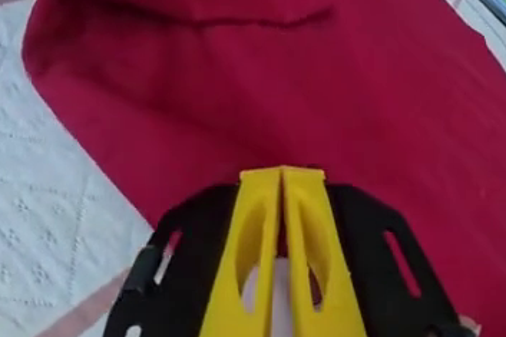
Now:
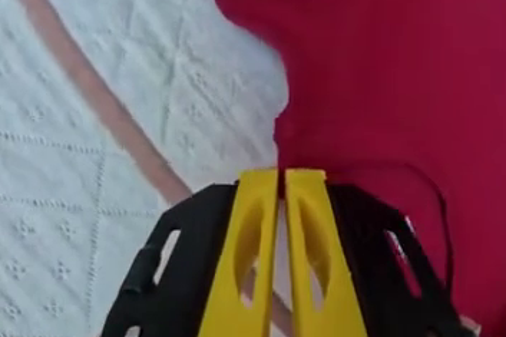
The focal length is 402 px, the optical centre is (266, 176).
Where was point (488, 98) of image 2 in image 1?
[398, 173]
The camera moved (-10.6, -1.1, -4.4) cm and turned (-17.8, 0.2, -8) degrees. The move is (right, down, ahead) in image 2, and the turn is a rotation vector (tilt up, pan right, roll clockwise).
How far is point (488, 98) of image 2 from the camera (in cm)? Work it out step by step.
In image 1: (398, 173)
Lens distortion: too large to triangulate
Estimated depth: about 37.4 cm
